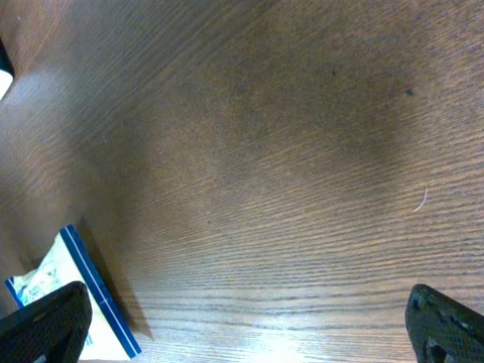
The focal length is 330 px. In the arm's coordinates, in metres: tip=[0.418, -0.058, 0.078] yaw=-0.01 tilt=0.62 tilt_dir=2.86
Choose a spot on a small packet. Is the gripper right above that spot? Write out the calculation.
Small packet: pixel (65, 267)
Spot straight below the gripper: (346, 211)
Offset right in the picture ~ -0.260 m
Offset up in the picture ~ -0.109 m
Picture right, in the arm's axes = (cos(yaw), sin(yaw)) = (cos(-0.01), sin(-0.01)) = (1.000, -0.010)
Picture up, in the arm's axes = (-sin(yaw), cos(yaw)) = (0.010, 1.000)
Move = offset right * picture right + offset up * picture up = -0.260 * (1.000, -0.010) + (-0.109) * (0.010, 1.000) = (-0.261, -0.106) m
Goal = tip + move = (0.418, -0.058) + (-0.261, -0.106) = (0.157, -0.164) m
Distance to move = sqrt((-0.261)**2 + (-0.106)**2) = 0.282 m
Lined up (within 0.02 m)? 0.282 >= 0.02, so no
